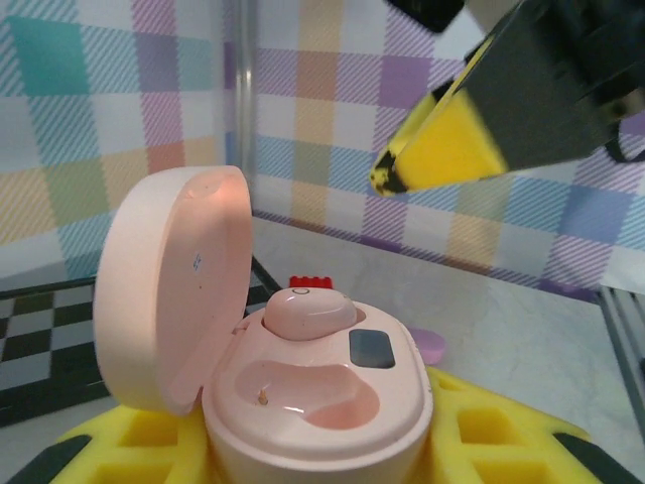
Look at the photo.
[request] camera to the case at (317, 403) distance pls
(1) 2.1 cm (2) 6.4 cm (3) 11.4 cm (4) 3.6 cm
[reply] (2) 6.4 cm
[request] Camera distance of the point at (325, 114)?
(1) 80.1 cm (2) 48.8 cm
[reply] (1) 80.1 cm
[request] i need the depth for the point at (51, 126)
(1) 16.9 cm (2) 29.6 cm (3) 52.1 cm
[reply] (3) 52.1 cm
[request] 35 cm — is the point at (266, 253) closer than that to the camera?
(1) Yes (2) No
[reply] (2) No
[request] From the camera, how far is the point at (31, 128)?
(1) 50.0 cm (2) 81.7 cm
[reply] (1) 50.0 cm
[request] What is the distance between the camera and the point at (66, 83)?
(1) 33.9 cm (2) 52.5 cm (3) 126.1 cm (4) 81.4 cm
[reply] (2) 52.5 cm
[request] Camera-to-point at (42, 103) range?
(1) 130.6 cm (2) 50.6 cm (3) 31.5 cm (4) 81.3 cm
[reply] (2) 50.6 cm
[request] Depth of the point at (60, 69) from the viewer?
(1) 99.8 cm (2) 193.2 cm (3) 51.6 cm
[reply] (3) 51.6 cm
